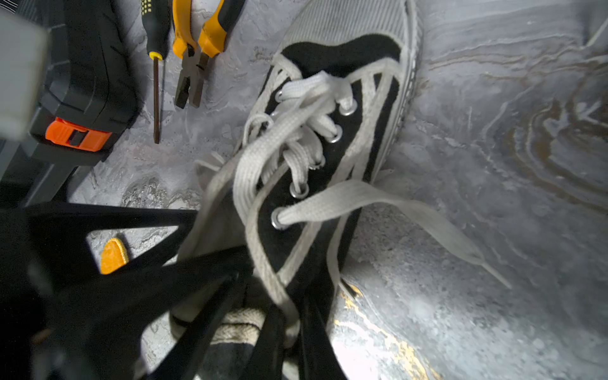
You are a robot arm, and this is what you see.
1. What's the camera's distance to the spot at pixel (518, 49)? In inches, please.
It's about 4.4 in away.
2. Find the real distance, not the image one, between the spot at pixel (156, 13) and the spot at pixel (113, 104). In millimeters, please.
Approximately 112 mm.
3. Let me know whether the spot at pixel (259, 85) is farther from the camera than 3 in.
Yes.
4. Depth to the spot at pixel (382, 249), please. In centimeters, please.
Approximately 13.3 cm.
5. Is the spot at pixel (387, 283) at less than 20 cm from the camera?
Yes.
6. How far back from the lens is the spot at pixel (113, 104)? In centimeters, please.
Its depth is about 25.0 cm.
